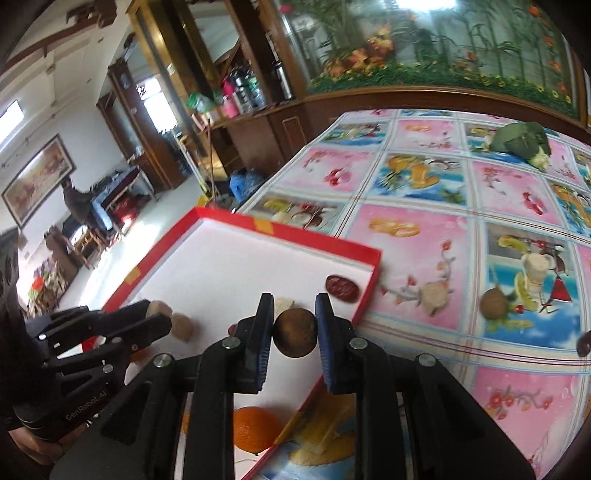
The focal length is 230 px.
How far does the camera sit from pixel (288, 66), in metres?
1.063 m.
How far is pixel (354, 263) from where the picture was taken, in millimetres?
185 mm.
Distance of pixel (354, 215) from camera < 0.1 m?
No.
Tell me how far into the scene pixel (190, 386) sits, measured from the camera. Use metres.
0.060 m.
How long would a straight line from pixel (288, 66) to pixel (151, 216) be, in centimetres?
270.7 cm.
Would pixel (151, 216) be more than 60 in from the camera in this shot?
Yes.
